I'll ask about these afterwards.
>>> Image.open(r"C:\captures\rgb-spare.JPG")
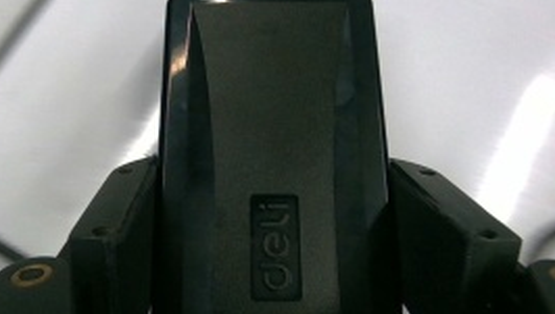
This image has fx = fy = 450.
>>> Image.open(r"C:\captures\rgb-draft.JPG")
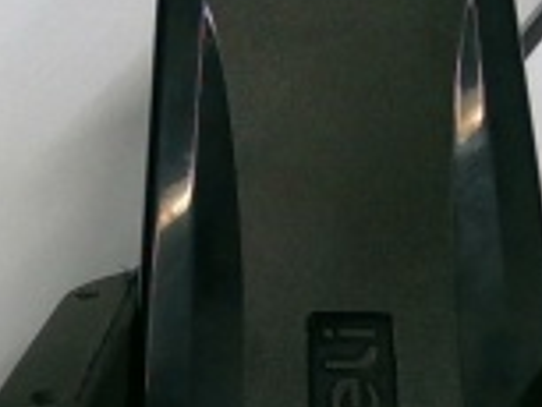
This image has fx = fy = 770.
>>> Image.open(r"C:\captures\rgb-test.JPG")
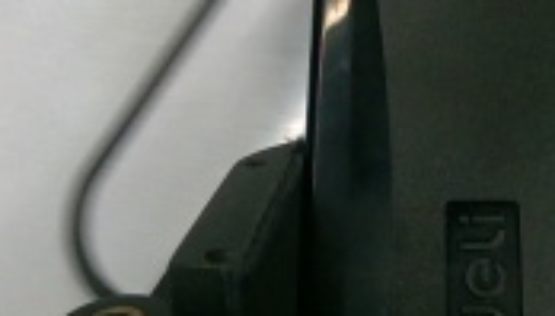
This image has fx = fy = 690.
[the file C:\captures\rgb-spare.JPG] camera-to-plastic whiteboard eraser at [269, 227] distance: 8 centimeters
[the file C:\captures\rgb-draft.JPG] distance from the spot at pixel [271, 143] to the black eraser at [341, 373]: 3 centimeters
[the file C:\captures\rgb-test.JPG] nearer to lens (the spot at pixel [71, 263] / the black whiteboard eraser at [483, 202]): the black whiteboard eraser at [483, 202]
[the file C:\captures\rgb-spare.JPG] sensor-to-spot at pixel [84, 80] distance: 13 centimeters
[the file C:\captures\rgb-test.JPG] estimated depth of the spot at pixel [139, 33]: 15 centimeters
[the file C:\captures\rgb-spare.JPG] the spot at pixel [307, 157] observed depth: 8 centimeters
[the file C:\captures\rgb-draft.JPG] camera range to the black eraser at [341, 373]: 8 centimeters
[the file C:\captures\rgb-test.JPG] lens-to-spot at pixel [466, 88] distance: 8 centimeters
